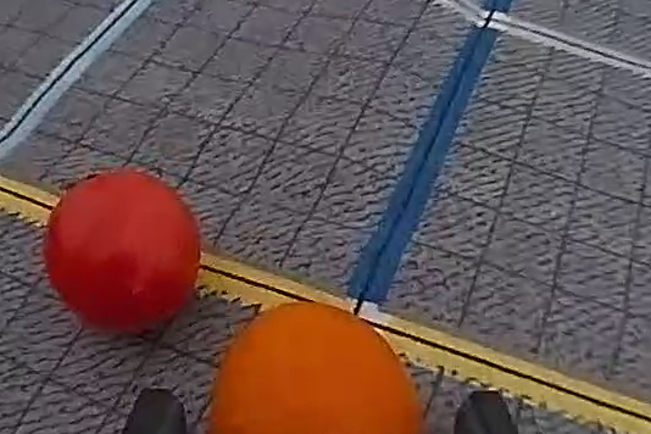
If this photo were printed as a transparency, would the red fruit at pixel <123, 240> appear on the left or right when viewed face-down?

Right

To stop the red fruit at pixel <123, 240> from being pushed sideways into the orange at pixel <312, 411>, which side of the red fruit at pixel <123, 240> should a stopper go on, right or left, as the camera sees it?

Right

